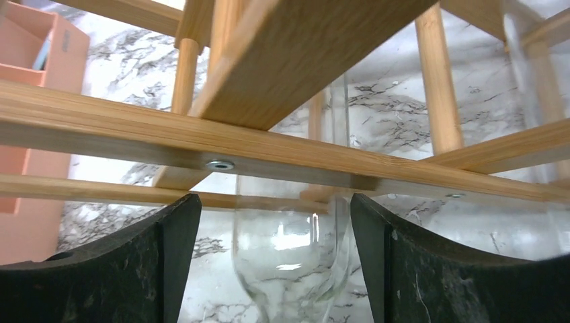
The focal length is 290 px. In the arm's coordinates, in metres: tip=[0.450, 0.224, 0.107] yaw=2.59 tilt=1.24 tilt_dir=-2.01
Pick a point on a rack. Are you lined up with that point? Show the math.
Rack: at (277, 58)
Spot straight below the gripper: (276, 200)
Error right in the image ~ 0.036 m
Error up in the image ~ 0.004 m
Image right, in the arm's axes = (cos(yaw), sin(yaw)) = (cos(2.59), sin(2.59)) = (-0.852, 0.524)
Image up, in the arm's axes = (-sin(yaw), cos(yaw)) = (-0.524, -0.852)
Move = error right * image right + error up * image up = 0.036 * (-0.852, 0.524) + 0.004 * (-0.524, -0.852) = (-0.033, 0.015) m
Goal = tip + move = (0.450, 0.224) + (-0.033, 0.015) = (0.417, 0.239) m
Length of the move = sqrt((-0.033)**2 + 0.015**2) = 0.036 m
Lined up (within 0.02 m)? 0.036 >= 0.02, so no
